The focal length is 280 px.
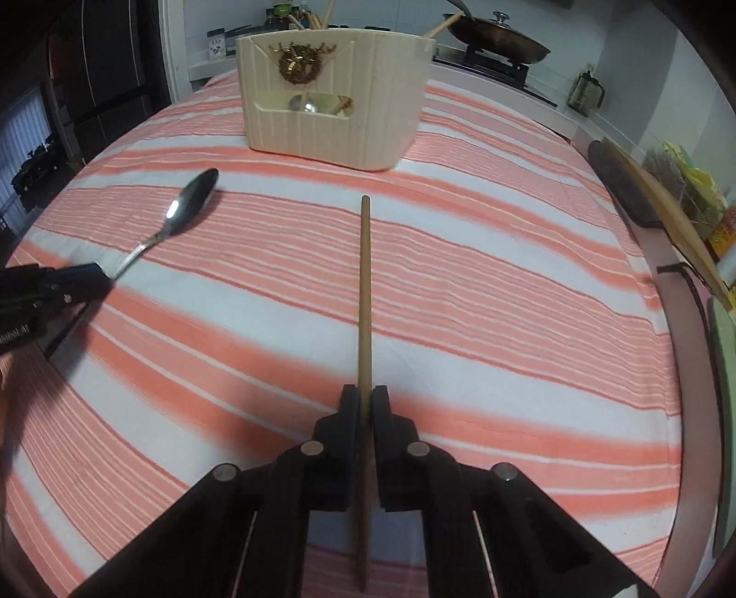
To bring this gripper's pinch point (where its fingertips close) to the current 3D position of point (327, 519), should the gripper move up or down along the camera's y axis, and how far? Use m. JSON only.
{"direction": "down", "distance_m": 0.048}

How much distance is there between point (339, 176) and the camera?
0.208 meters

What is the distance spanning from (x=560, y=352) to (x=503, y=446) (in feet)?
0.243

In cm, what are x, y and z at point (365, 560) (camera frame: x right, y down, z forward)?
(0.1, 10.2, 8.6)

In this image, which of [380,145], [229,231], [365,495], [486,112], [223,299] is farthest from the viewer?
[486,112]

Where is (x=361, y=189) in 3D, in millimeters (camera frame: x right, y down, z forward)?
(-1, -99, 202)

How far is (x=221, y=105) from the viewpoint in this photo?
321 mm

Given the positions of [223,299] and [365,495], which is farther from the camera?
[223,299]

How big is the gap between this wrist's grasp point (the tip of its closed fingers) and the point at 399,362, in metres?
0.023

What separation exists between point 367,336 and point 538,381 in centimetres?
10.0

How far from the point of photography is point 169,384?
0.381ft

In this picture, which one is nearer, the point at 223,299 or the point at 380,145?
the point at 223,299

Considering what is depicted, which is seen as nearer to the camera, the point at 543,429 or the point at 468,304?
the point at 543,429

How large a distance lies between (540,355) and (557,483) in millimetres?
76

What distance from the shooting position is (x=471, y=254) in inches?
6.94

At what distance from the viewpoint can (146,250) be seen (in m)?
0.160

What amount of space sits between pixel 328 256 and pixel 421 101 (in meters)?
0.203

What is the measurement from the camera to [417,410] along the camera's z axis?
12.4 centimetres

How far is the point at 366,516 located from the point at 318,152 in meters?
0.258

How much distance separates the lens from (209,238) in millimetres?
167

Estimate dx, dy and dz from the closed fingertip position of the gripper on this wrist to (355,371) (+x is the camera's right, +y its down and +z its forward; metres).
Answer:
(-0.005, -0.011, 0.002)

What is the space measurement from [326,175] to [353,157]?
2.8cm

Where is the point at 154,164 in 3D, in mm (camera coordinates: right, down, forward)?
(-242, -178, 223)

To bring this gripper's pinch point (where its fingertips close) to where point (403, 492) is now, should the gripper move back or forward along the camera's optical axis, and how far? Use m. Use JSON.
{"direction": "back", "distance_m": 0.066}

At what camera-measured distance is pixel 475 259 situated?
175 millimetres

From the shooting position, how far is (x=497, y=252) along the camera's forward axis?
18.0 cm

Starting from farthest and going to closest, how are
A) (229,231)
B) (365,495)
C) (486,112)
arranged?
(486,112)
(229,231)
(365,495)
